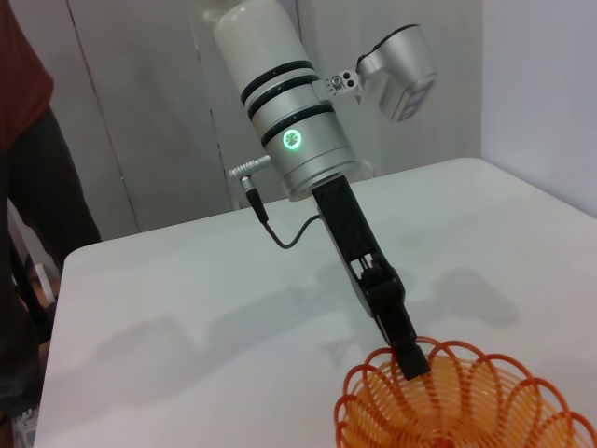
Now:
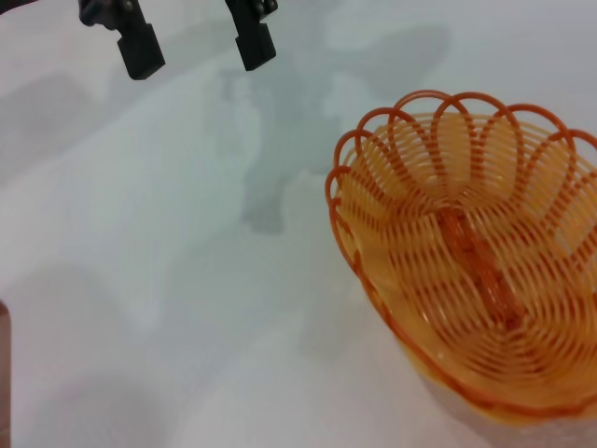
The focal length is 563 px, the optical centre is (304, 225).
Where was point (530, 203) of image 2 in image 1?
[509, 439]
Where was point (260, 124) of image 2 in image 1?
[285, 347]
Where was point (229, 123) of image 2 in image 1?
[259, 345]
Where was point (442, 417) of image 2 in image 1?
out of view
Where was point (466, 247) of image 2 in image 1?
out of view
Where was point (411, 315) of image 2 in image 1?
out of view
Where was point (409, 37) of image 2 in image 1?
[411, 279]
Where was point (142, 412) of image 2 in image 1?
out of view
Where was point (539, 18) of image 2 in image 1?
[519, 270]
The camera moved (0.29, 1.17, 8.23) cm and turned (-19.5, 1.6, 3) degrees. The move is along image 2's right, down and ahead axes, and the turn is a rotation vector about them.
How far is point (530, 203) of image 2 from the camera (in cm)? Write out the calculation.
In image 1: (509, 439)
Lens distortion: small
Without the rotation = (509, 439) rotated by (19.5, -1.6, -3) degrees = (485, 227)
Disparity in x = 485 - 530 = -45 px
Pixels from centre = 485 - 304 = 181 px
Depth = (focal length · move right - pixels from centre · move ahead) / disparity = (563 · 0.29 - 181 · 8.23) / (-45) = (163.27 - 1489.63) / (-45) = -1326.36 / (-45) = 29.5 cm
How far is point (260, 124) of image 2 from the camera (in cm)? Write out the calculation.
In image 1: (285, 347)
Lens distortion: small
Without the rotation = (285, 347) rotated by (19.5, -1.6, -3) degrees = (271, 154)
Disparity in y = 154 - 124 = 30 px
Pixels from centre = 154 - 225 = -71 px
Depth = (focal length · move down - pixels from centre · move ahead) / disparity = (563 · 1.17 - (-71) · 8.23) / 30 = (658.71 - (-584.33)) / 30 = 1243.04 / 30 = 41.4 cm
